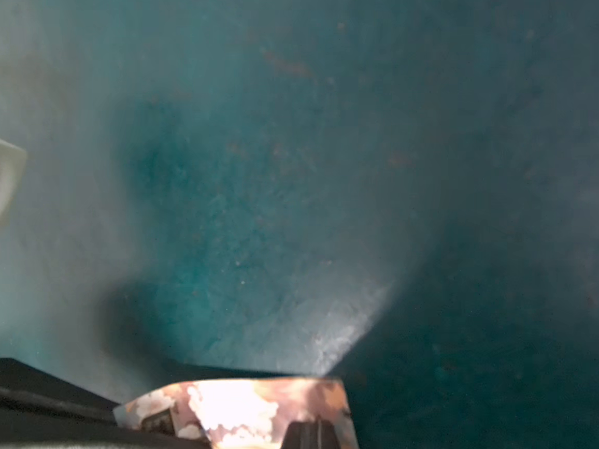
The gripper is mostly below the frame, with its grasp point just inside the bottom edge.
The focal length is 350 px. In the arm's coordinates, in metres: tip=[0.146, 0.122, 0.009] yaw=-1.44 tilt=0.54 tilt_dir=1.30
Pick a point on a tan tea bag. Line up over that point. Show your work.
Tan tea bag: at (240, 406)
Spot straight below the gripper: (310, 436)
Error right in the picture ~ -0.022 m
Error up in the picture ~ 0.002 m
Picture right, in the arm's axes = (cos(yaw), sin(yaw)) = (cos(-1.44), sin(-1.44)) = (0.130, -0.991)
Picture up, in the arm's axes = (-sin(yaw), cos(yaw)) = (0.991, 0.130)
Move = error right * picture right + error up * picture up = -0.022 * (0.130, -0.991) + 0.002 * (0.991, 0.130) = (-0.001, 0.022) m
New position = tip + move = (0.146, 0.122) + (-0.001, 0.022) = (0.145, 0.144) m
Distance to move = sqrt((-0.001)**2 + 0.022**2) = 0.022 m
Lined up before the move (within 0.02 m)? 0.022 >= 0.02, so no
